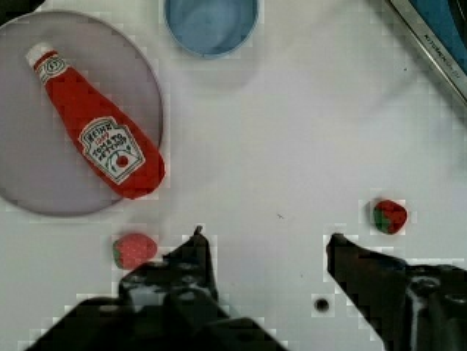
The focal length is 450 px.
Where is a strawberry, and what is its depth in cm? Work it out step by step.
Pixel: (134, 250)
Edges: (113, 250), (157, 250)
Apparent size = 157 − 113 = 44 px
Physical size ≈ 5.3 cm
Distance from the camera = focal length × physical size / apparent size = 450 × 5.3 / 44 = 54.2 cm
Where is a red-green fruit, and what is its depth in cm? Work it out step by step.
Pixel: (389, 216)
Edges: (375, 210), (404, 224)
Apparent size = √((404 − 375)² + (224 − 210)²) = 32 px
Physical size ≈ 3.8 cm
Distance from the camera = focal length × physical size / apparent size = 450 × 3.8 / 32 = 53.4 cm
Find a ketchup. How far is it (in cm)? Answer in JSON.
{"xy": [100, 135], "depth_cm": 47.2}
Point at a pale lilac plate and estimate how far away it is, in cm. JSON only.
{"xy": [5, 147], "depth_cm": 53.8}
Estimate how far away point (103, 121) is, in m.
0.474
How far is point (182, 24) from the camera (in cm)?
54.1
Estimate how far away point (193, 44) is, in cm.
54.4
